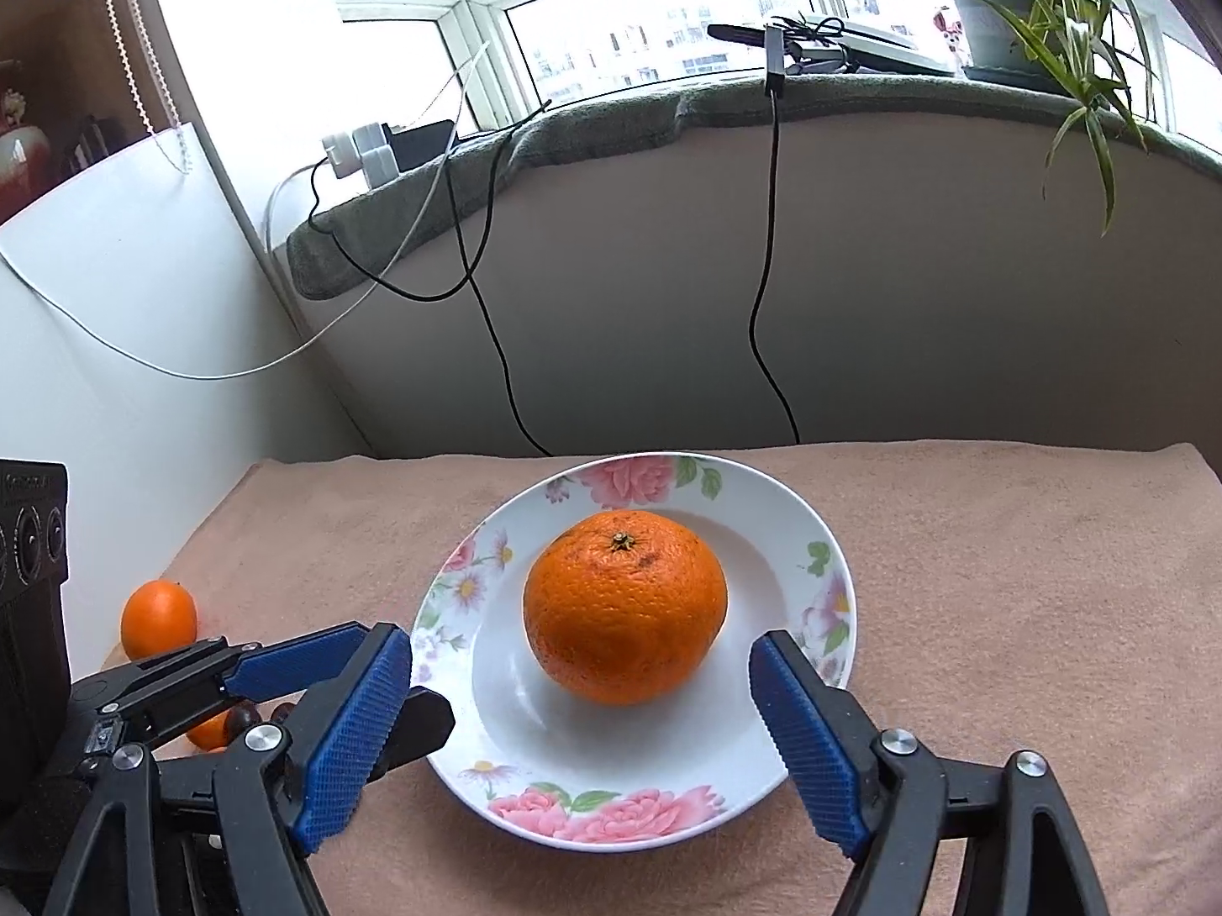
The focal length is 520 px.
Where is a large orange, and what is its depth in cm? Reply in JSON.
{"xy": [624, 604], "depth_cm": 16.1}
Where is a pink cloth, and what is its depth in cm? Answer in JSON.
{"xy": [993, 639], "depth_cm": 15.3}
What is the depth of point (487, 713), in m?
0.19
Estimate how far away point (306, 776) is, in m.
0.06
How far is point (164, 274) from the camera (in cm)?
35.6
